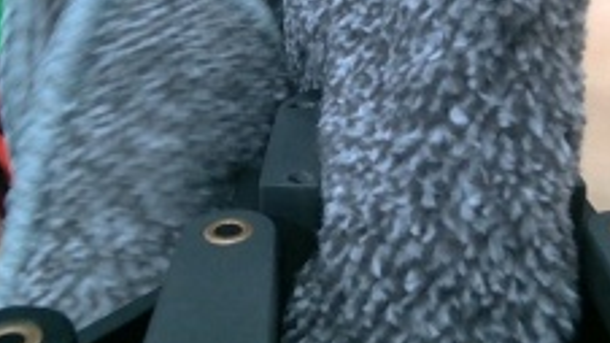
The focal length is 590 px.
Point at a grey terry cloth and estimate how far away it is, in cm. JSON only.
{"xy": [433, 311], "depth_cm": 6.5}
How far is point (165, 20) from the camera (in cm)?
10.0
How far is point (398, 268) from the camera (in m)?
0.067
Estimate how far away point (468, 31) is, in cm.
6.9
